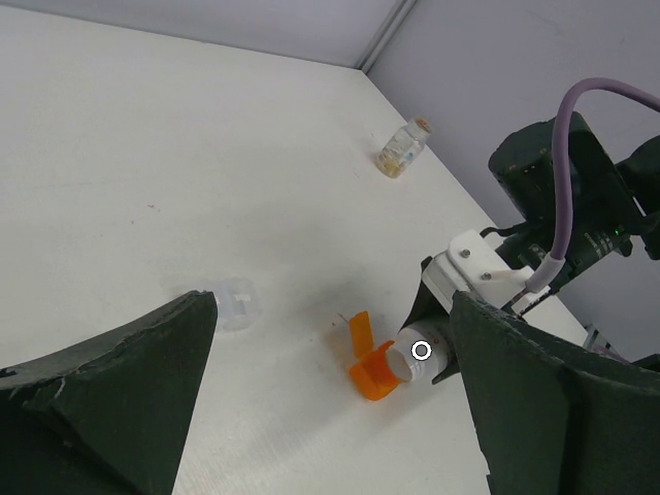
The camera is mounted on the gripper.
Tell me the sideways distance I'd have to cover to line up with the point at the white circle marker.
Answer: right: 7.8 cm
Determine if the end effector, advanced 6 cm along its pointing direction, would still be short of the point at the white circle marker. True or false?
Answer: true
